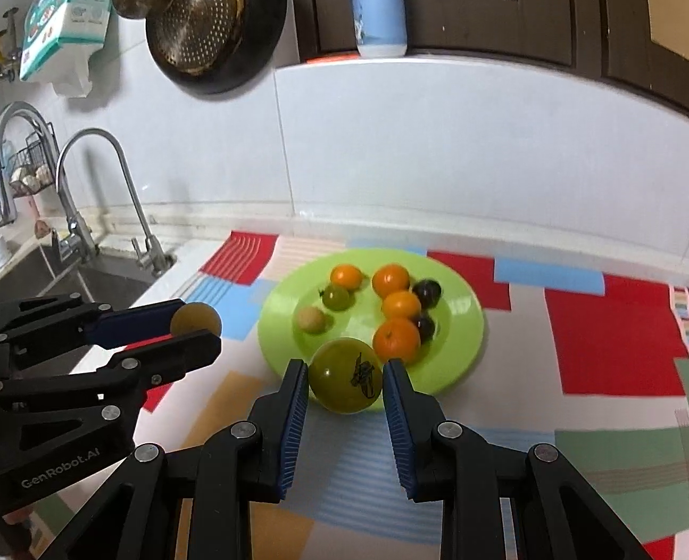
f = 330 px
[request] How far does the camera sit from the spot at pixel x=509, y=155?
[reply] 31.3 centimeters
[request] Depth reading at the spot at pixel x=196, y=57?
[reply] 30.2 centimeters
[request] Along the viewing direction, how far away is the spot at pixel x=214, y=302?
[reply] 37.5 centimeters
[request] I want to know how far the spot at pixel x=463, y=325 is from the camera.
[reply] 29.2 centimeters
